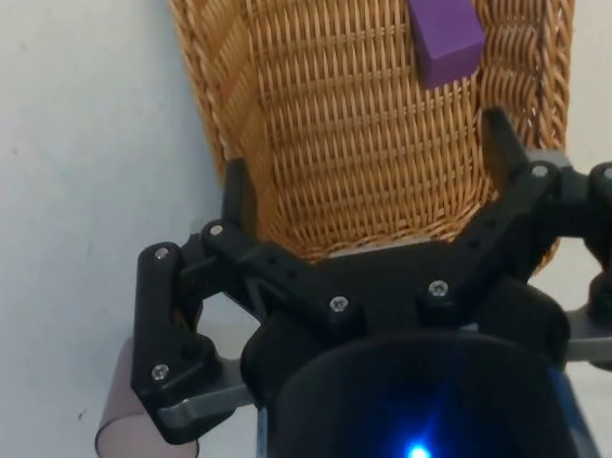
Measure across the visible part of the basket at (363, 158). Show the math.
Real span: about 19.1 cm
Edges: (203, 118), (565, 118)
Apparent span = 565 - 203 = 362 px
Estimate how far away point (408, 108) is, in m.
0.392
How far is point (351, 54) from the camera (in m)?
0.373
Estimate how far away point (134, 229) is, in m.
0.457
